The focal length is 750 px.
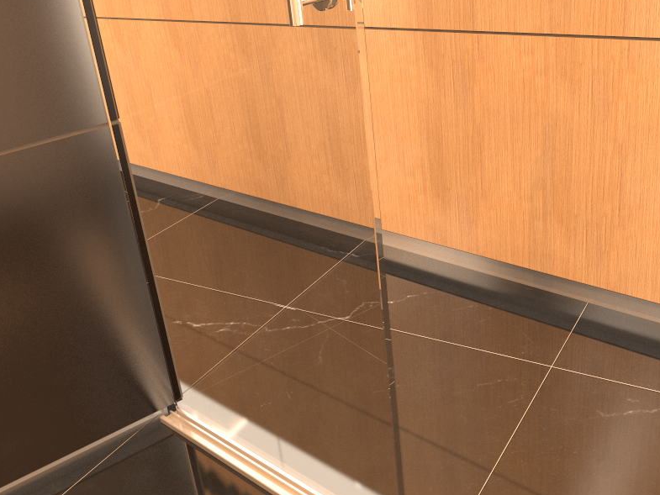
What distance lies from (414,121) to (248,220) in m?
1.31

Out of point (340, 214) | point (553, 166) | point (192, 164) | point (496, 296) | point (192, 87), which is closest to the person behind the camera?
point (340, 214)

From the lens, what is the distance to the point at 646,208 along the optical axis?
7.51 feet

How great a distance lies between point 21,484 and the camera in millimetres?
2090

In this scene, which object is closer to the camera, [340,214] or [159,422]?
[340,214]

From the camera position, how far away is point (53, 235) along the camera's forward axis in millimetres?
1889

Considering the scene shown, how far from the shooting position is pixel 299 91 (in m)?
1.36

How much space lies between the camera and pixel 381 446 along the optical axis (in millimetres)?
1617

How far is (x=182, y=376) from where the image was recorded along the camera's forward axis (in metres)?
2.16

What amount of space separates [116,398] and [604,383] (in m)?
1.42

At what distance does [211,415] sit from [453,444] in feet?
2.23

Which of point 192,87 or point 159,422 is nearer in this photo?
point 192,87

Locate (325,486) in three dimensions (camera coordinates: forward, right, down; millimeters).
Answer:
(1840, -11, 584)

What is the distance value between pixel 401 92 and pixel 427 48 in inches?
8.3

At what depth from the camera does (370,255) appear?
140 centimetres

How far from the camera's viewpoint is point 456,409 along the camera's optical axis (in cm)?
219

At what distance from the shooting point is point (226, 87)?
1.50 m

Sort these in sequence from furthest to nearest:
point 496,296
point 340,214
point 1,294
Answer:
point 496,296
point 1,294
point 340,214

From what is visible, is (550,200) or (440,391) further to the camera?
(550,200)

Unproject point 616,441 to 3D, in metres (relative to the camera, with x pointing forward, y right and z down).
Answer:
(2.00, 0.76, 0.51)

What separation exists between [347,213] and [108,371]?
1.04 m

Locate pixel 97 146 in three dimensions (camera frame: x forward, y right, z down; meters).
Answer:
(1.89, -0.59, -0.26)

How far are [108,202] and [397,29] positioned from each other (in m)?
1.28
